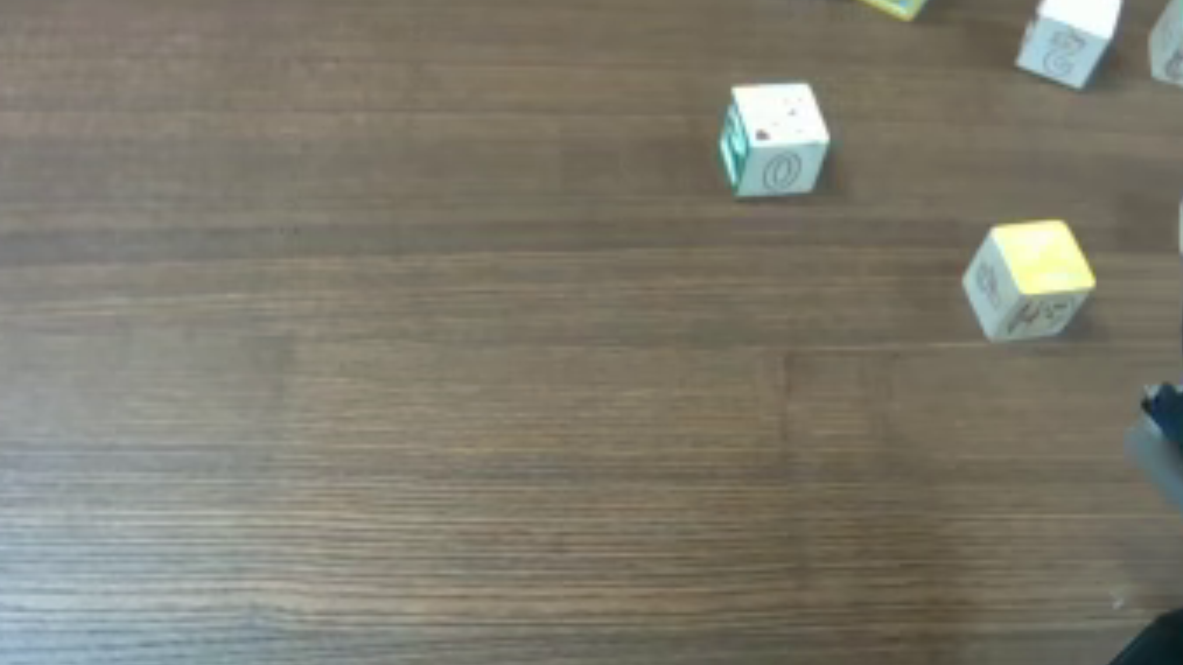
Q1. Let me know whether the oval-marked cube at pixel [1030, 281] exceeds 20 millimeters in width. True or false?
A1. true

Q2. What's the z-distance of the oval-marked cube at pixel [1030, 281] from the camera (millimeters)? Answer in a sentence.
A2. Measured from the camera, the oval-marked cube at pixel [1030, 281] is 390 millimeters away.

